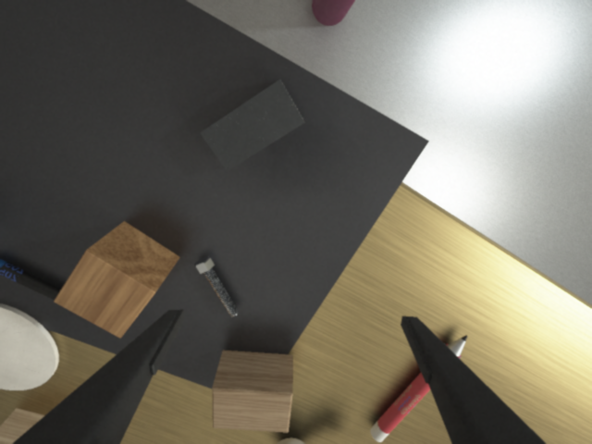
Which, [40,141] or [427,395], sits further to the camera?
[427,395]

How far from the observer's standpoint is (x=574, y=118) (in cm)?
89.6

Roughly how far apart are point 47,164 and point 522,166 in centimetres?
111.1

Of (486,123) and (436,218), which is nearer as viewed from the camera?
(436,218)

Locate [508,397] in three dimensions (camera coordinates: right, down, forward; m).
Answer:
(0.211, 0.174, 0.320)

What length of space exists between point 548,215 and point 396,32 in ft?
2.40

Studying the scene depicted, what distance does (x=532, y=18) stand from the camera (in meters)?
0.81

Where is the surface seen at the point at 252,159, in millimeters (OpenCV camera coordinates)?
(-31, -44, 229)

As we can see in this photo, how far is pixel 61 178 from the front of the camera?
235mm

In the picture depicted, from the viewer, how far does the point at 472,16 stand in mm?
803

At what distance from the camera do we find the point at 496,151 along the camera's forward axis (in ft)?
3.05

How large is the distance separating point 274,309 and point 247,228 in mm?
78

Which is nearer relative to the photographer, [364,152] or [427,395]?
[364,152]

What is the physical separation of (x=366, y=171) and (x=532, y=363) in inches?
9.86

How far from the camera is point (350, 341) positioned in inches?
11.55

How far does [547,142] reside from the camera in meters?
0.92

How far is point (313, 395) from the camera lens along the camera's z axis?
0.32 metres
